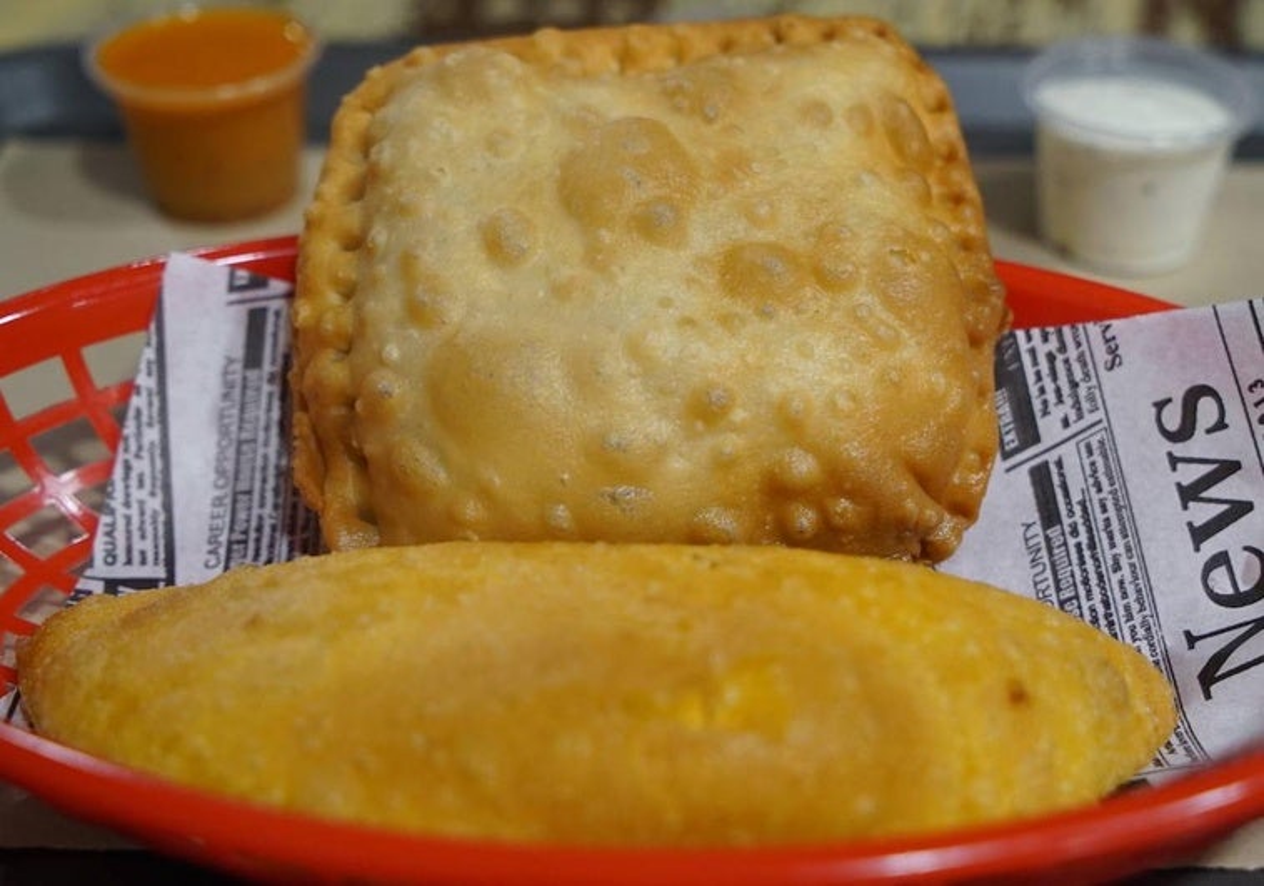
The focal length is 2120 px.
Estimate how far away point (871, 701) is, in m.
0.281
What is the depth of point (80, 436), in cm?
39.8
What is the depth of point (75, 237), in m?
0.512
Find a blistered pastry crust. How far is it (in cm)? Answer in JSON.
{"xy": [647, 297], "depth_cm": 32.7}
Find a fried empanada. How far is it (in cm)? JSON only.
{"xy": [602, 693], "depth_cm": 27.7}
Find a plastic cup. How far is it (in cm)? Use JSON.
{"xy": [210, 105], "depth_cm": 49.1}
